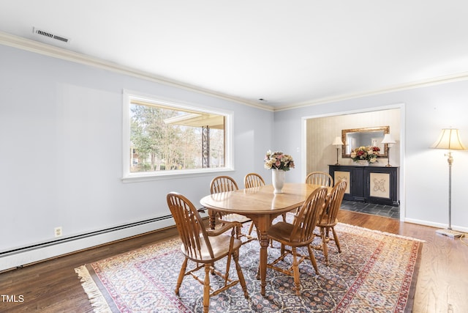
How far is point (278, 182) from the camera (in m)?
2.701
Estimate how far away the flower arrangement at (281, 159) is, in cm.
265.2
